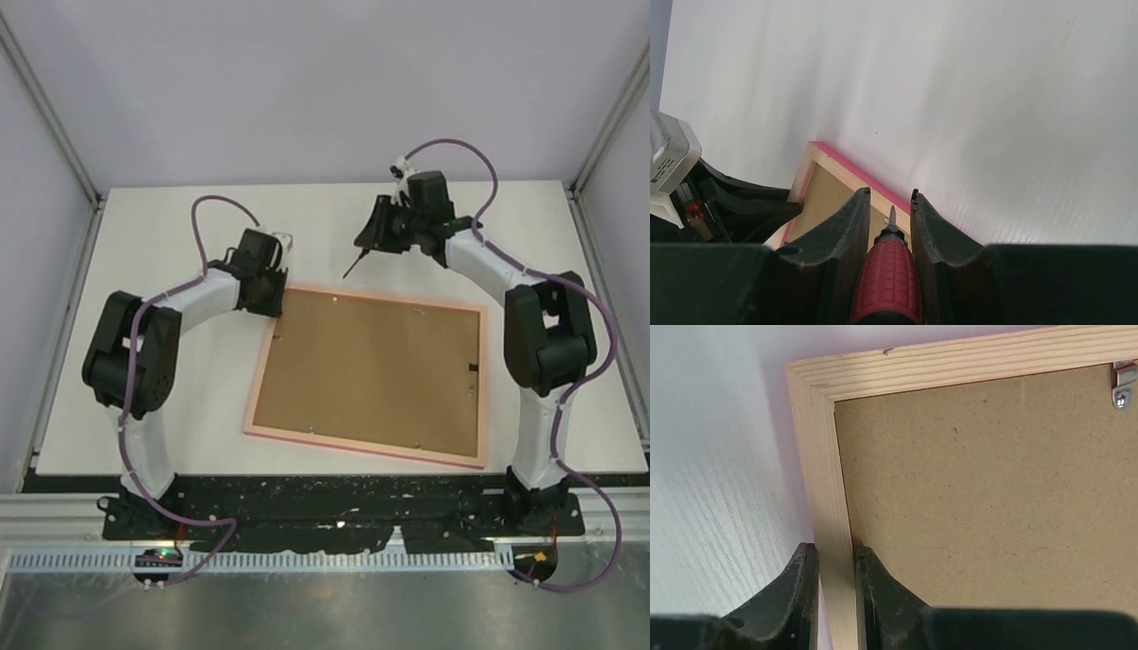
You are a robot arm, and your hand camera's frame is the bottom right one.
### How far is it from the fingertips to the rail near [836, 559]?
4 millimeters

